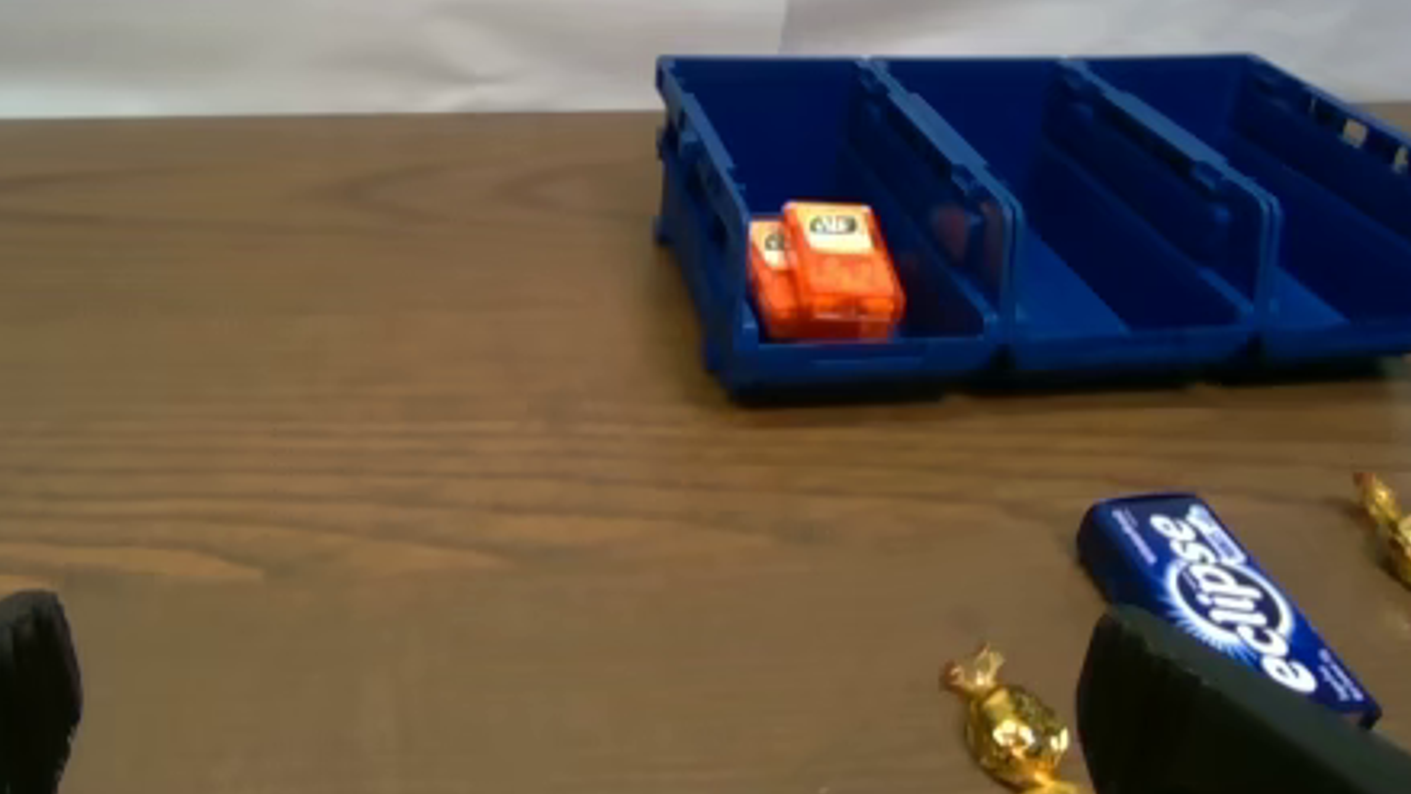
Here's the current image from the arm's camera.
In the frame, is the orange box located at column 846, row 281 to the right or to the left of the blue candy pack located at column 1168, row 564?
Left.

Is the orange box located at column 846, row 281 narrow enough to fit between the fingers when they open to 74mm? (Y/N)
Y.

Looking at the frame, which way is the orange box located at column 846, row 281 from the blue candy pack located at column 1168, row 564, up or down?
Up.

